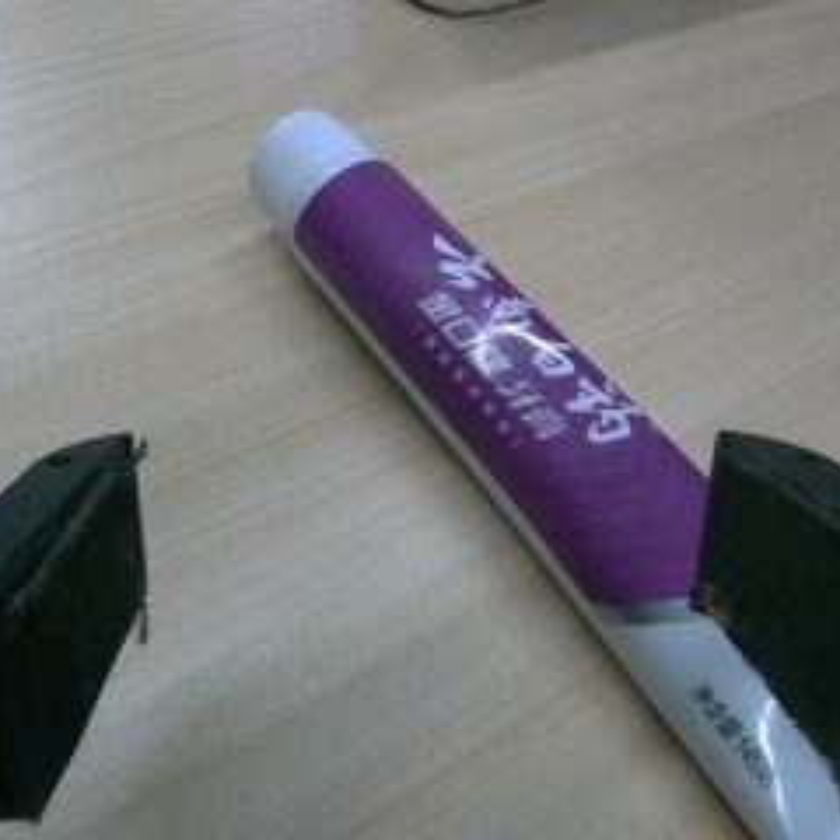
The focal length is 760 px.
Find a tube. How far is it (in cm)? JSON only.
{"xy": [516, 390], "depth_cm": 14.1}
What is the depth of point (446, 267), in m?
0.153
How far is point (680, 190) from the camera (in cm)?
22.2
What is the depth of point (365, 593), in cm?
13.9
